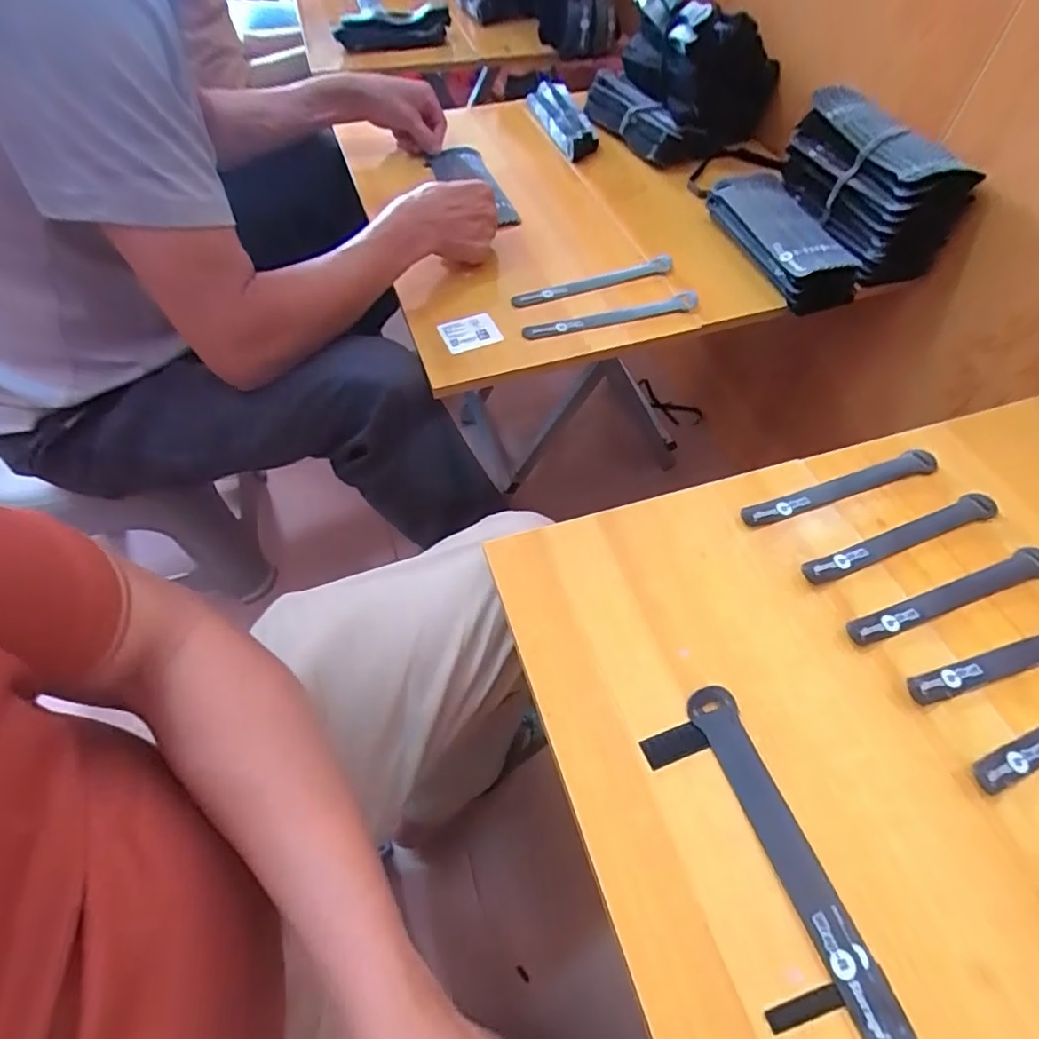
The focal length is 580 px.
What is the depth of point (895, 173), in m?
0.624
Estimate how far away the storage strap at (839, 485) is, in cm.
50.4
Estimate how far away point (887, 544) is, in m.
0.471
